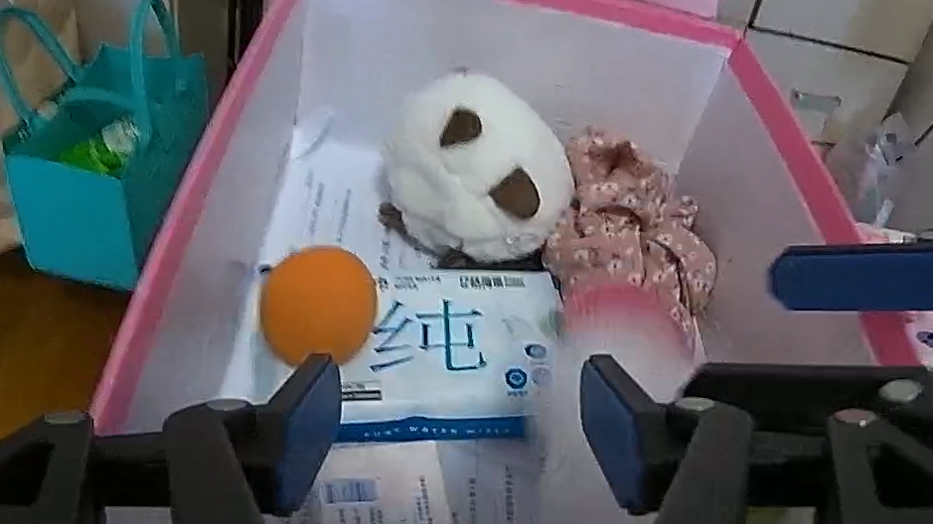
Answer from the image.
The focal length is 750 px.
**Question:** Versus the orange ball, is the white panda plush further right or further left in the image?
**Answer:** right

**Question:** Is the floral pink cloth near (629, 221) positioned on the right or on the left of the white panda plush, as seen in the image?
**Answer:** right

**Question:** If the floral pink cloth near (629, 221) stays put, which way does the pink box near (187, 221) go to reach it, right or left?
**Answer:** right

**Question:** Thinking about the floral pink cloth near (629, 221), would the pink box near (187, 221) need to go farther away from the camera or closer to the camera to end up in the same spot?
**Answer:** farther

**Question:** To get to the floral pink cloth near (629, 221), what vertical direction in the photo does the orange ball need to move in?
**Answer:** up

